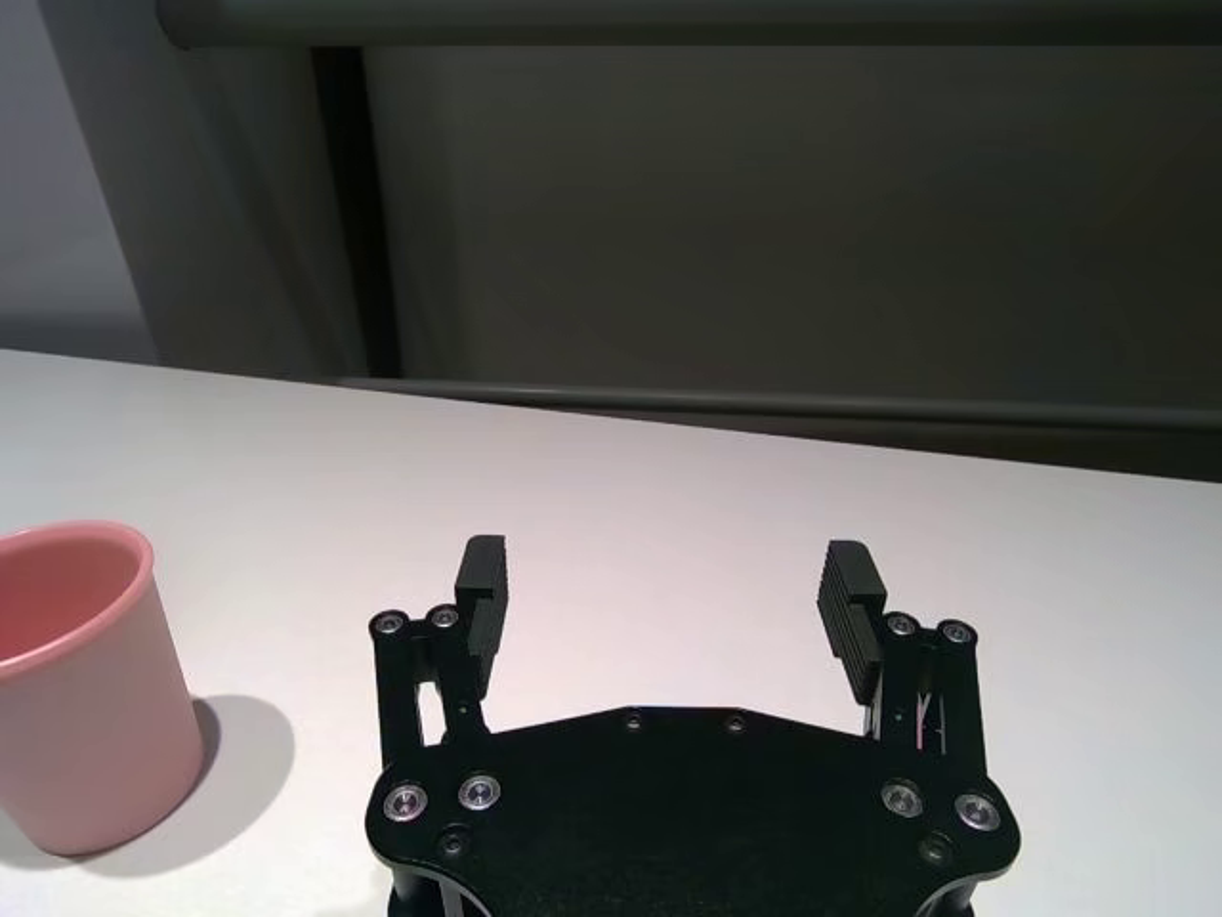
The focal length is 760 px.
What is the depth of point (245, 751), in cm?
25.8
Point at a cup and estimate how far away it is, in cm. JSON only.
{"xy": [100, 726], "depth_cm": 20.7}
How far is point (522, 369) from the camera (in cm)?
97.9
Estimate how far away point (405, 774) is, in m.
0.104
